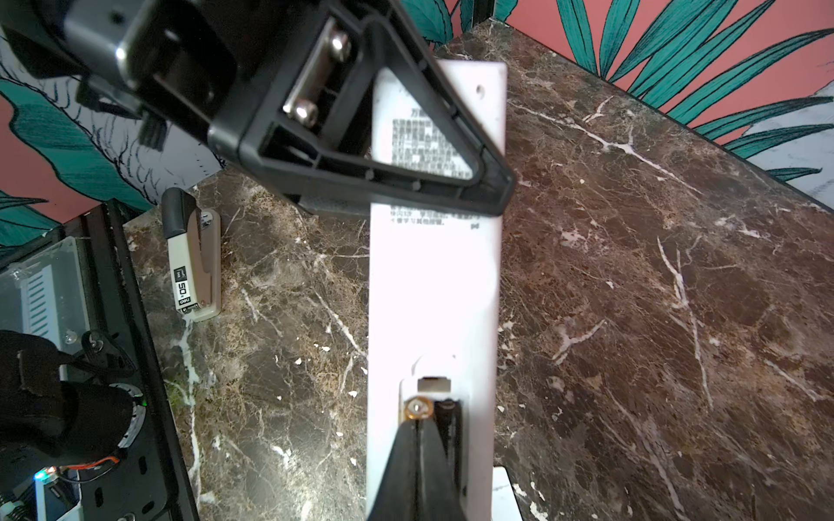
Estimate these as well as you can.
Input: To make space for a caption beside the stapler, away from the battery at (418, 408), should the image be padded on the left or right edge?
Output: Left.
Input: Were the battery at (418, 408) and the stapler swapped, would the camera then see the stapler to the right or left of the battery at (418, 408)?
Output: Right.
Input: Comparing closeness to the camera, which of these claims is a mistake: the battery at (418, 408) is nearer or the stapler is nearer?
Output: The stapler is nearer.
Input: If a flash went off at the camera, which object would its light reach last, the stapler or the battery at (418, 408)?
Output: The stapler.
